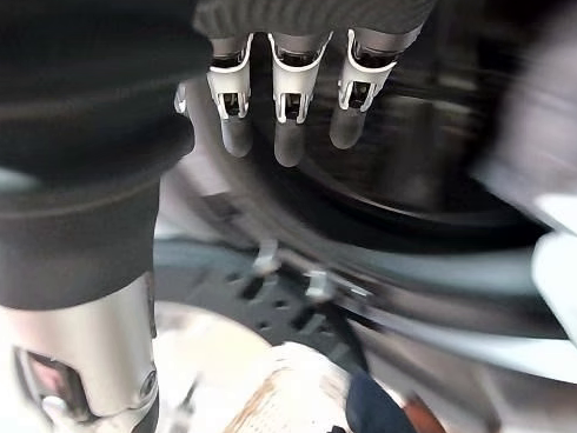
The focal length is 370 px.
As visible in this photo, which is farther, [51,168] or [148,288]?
[148,288]

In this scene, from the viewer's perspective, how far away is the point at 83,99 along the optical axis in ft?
0.166

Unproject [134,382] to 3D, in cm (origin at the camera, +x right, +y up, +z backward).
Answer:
(-3.7, -4.0, -8.4)

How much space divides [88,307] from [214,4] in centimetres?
6.3

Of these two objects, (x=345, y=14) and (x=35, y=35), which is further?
(x=345, y=14)

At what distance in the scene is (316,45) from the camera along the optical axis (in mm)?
154

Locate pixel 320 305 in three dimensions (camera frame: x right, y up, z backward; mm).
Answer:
(35, -97, -404)

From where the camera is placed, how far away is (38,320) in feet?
0.223

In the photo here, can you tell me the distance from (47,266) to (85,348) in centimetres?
2.2

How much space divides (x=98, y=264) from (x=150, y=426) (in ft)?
0.186

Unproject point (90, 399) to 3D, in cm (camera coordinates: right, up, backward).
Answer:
(-4.6, -4.2, -7.9)

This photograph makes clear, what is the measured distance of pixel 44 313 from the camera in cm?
6.7

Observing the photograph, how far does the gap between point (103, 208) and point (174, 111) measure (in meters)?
0.022

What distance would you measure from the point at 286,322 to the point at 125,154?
0.364 m

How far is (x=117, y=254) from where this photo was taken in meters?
0.069

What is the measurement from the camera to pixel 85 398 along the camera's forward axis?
0.257 ft

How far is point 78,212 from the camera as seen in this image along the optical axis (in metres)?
0.059

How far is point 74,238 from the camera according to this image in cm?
6.1

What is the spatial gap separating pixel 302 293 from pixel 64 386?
0.334 m

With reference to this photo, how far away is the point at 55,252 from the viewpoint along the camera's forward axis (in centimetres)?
6.1

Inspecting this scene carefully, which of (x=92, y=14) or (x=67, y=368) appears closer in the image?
(x=92, y=14)
